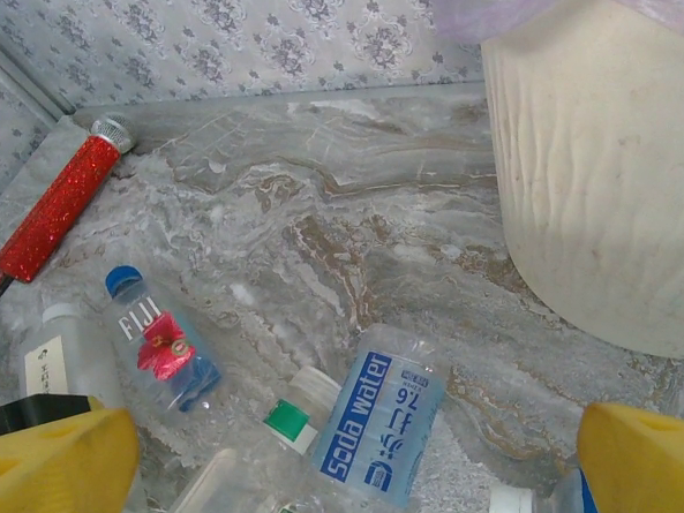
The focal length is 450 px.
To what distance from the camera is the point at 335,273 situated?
389 millimetres

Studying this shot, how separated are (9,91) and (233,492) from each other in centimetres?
67.4

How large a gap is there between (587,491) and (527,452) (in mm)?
65

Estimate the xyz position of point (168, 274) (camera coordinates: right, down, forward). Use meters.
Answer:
(-0.170, 0.018, 0.447)

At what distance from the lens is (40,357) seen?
1.175ft

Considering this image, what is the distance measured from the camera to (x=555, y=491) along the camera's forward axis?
0.259m

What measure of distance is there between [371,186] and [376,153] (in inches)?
1.64

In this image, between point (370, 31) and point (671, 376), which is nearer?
point (671, 376)

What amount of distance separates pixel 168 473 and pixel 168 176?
328 mm

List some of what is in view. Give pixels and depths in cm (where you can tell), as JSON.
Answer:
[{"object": "red tube", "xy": [58, 206], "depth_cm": 50.8}, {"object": "bin", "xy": [606, 178], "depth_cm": 17.4}, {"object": "soda water bottle", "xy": [381, 425]}, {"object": "white-capped bottle", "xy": [288, 410], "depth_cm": 29.2}]

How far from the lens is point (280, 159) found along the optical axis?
489 millimetres

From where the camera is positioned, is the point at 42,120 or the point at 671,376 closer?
the point at 671,376

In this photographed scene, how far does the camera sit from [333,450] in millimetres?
257

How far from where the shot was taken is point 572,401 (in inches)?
11.14

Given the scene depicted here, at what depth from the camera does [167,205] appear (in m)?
0.503

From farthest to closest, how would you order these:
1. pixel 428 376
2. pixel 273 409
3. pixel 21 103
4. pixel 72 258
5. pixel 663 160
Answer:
pixel 21 103 → pixel 72 258 → pixel 273 409 → pixel 428 376 → pixel 663 160

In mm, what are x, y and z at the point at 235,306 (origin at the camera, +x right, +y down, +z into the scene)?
(-94, 44, 402)

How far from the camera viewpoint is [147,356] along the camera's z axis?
13.18 inches
